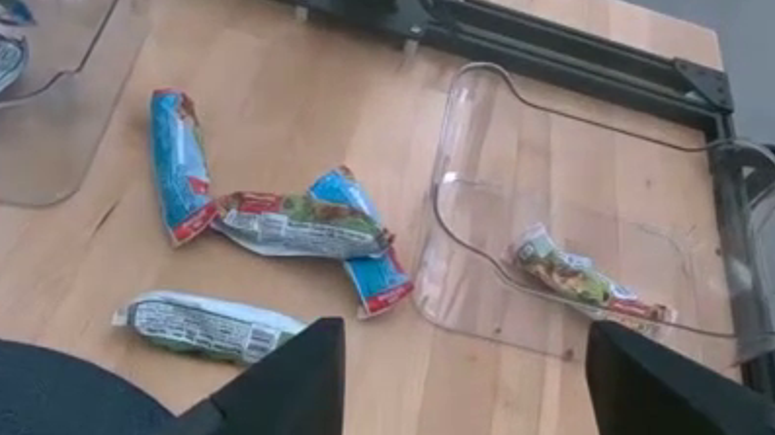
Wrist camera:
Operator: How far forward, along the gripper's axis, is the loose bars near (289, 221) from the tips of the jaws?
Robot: about 12.6 inches
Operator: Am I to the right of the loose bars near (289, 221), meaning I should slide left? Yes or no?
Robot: yes
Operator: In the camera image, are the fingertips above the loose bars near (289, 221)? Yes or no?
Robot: no
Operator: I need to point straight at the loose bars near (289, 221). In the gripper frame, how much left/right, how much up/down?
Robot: 3.5 inches to the left and 2.8 inches down
